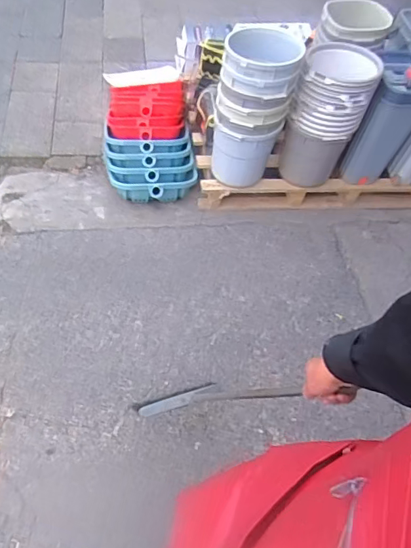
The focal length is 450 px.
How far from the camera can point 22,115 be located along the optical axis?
192.1cm

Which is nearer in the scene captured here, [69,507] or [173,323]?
[69,507]

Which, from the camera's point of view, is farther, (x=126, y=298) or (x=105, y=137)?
(x=105, y=137)

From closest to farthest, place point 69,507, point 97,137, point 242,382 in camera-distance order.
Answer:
1. point 69,507
2. point 242,382
3. point 97,137

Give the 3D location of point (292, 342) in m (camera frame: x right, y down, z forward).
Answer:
(0.271, 0.228, 1.549)

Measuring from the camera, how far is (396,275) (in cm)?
173.9

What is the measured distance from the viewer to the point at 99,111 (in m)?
2.074

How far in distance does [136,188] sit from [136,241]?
7.87 inches

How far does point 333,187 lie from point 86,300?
104.3 cm

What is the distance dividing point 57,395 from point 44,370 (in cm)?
9.0

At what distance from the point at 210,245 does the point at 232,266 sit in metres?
0.112

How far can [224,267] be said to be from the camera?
167.6cm

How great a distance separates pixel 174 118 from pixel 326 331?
102.7cm

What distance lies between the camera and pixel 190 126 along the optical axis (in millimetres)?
1910

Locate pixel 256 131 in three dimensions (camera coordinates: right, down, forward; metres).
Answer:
(0.157, -0.488, 1.568)

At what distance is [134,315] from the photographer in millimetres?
1528

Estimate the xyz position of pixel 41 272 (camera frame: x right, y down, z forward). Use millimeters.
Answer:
(-600, -5, 1544)

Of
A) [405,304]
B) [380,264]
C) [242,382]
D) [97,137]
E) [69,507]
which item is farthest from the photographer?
[97,137]

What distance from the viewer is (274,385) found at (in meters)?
1.452

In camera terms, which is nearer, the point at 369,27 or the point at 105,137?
the point at 369,27

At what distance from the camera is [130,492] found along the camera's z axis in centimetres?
122.9

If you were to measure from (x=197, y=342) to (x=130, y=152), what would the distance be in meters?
0.796

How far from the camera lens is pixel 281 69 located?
1.402 m
